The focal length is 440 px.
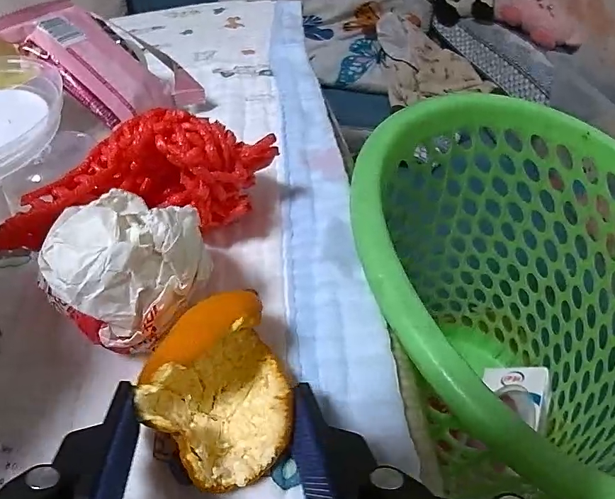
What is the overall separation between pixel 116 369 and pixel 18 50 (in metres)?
0.201

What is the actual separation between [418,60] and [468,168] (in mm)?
813

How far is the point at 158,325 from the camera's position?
0.389ft

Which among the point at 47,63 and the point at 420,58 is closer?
the point at 47,63

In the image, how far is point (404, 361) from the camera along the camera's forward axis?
14.3 centimetres

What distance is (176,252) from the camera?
118mm

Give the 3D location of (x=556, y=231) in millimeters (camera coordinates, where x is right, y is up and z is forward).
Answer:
(208, 19, 320)

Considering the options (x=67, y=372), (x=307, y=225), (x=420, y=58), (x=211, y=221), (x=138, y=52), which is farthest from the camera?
(x=420, y=58)

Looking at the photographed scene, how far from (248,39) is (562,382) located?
43.3 centimetres

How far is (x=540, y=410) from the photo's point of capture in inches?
12.08

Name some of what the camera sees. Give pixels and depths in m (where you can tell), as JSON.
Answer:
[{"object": "green perforated basket", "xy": [550, 288], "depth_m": 0.344}, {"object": "orange peel", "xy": [217, 429], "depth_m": 0.106}, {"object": "red mesh net", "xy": [168, 161]}, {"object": "crumpled white paper", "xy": [125, 267], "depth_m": 0.107}, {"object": "small carton", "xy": [518, 394], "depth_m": 0.326}]

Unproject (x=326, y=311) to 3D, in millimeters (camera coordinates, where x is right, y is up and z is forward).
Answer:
(7, -22, 156)

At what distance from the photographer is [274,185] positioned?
0.210 m

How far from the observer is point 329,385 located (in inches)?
5.29

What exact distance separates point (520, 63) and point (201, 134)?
0.978 meters

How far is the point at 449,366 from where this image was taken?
0.132 meters

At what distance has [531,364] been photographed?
14.82 inches

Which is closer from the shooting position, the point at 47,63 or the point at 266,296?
the point at 266,296
